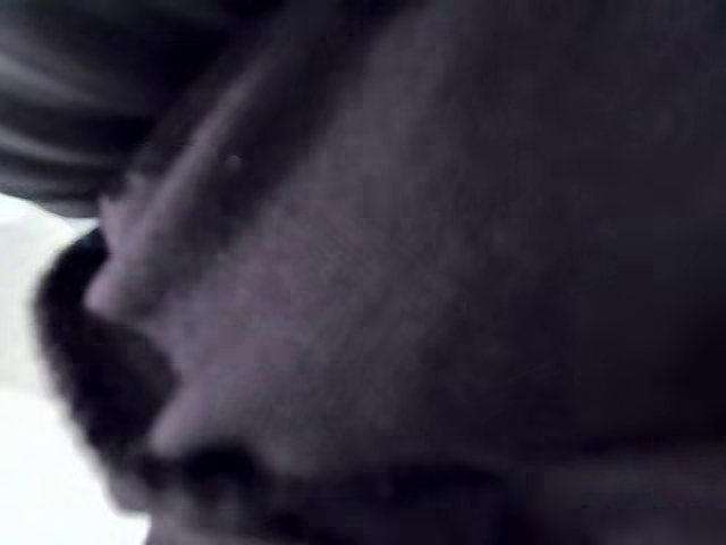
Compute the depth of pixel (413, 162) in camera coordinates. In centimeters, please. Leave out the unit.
7
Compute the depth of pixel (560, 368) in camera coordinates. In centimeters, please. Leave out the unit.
7
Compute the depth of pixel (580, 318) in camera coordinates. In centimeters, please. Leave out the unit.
6
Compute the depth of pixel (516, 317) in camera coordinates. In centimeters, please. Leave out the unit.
7
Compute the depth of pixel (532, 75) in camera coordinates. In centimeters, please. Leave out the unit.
6
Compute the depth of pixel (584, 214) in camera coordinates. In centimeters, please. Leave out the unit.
6
